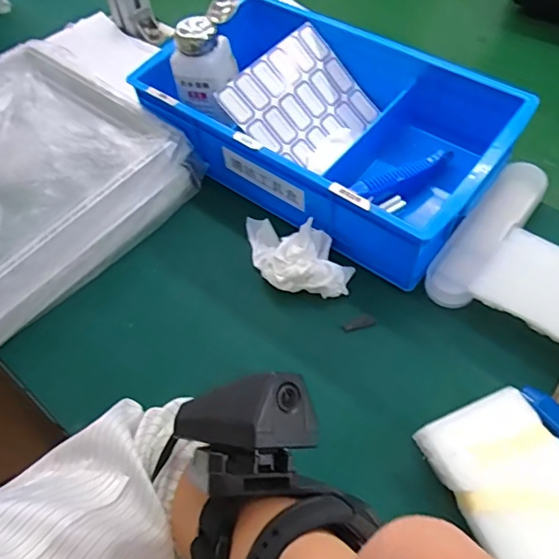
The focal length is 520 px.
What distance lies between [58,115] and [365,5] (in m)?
0.596

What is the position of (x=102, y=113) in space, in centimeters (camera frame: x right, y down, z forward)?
(-19.4, -18.2, 56.6)

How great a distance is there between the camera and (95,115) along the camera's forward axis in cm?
57.0

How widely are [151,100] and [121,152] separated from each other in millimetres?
61

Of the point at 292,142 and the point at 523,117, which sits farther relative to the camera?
the point at 292,142

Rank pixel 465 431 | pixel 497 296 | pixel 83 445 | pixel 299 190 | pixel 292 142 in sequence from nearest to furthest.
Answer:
pixel 83 445
pixel 465 431
pixel 497 296
pixel 299 190
pixel 292 142

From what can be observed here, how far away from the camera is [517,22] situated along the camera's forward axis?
73.0 cm

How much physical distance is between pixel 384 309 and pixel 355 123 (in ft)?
0.758

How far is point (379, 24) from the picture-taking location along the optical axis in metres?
0.921

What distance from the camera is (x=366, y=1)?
0.903 metres

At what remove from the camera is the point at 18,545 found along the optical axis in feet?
0.743

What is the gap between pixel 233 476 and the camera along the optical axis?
0.202 meters

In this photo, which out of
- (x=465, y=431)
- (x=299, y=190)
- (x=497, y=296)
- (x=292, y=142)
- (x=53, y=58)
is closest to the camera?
(x=465, y=431)

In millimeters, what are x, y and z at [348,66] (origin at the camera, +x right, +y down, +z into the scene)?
(78, -239, 578)

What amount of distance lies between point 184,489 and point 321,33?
19.37 inches

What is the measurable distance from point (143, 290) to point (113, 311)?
0.115 ft

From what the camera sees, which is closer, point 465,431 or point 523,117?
point 465,431

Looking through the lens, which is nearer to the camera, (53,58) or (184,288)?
(184,288)

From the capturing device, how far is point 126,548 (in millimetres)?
238

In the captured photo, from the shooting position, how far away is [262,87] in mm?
531

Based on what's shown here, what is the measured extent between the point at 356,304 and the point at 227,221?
156mm

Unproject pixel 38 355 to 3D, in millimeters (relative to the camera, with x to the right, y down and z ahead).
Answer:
(-226, 71, 483)

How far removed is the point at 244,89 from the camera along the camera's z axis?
1.715 ft
